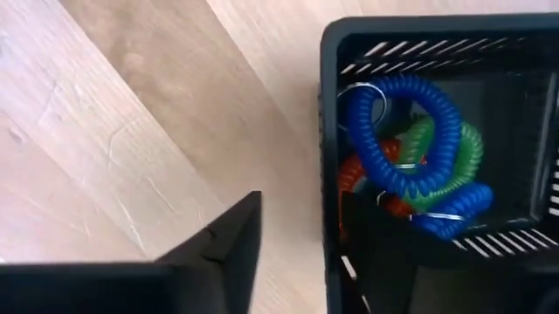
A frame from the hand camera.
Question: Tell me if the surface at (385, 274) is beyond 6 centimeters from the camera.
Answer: Yes.

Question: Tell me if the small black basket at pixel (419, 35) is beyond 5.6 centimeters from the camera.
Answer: Yes.

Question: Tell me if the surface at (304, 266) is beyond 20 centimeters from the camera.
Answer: No.

